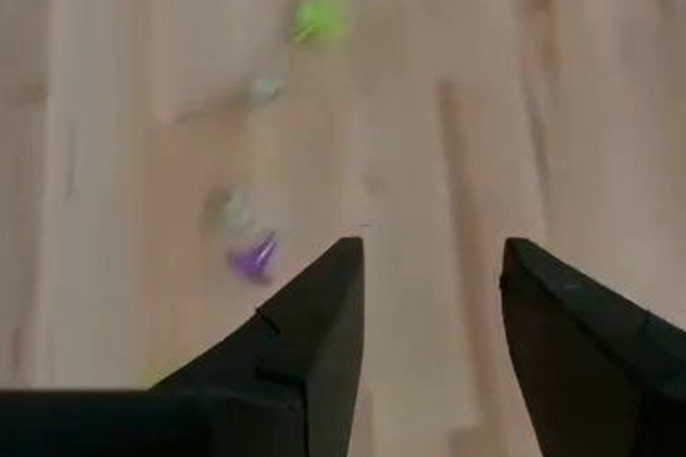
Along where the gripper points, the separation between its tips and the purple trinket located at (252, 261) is 12 cm.
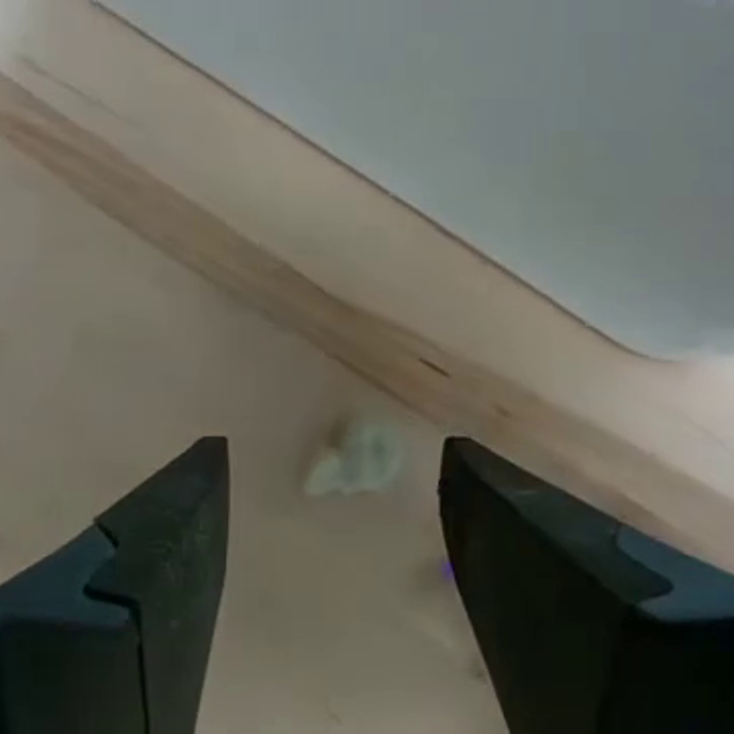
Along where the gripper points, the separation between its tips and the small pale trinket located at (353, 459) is 2 cm.
